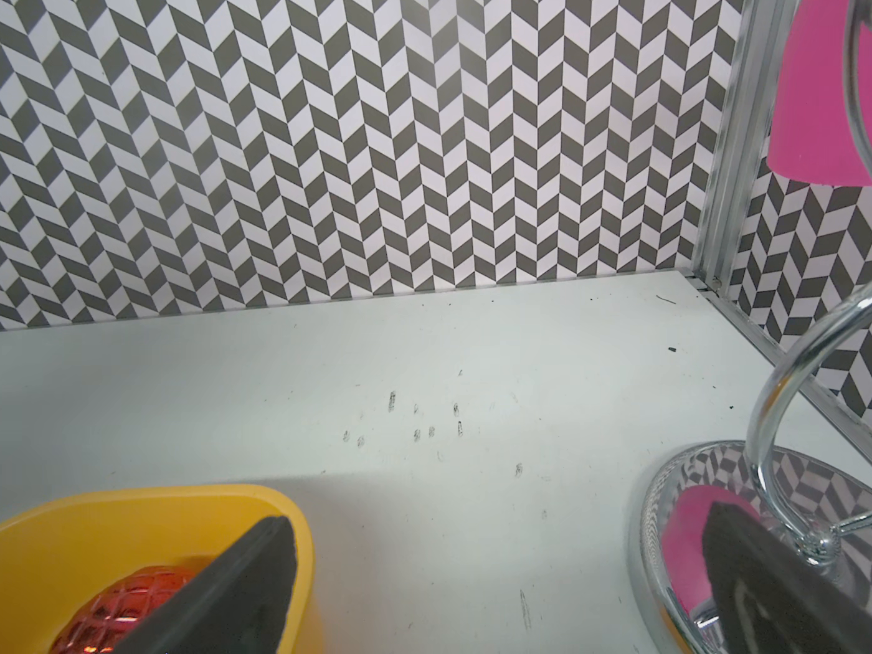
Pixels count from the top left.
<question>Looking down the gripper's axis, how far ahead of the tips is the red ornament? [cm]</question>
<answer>4.4</answer>
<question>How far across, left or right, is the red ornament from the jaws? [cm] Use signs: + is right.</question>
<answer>-16.5</answer>
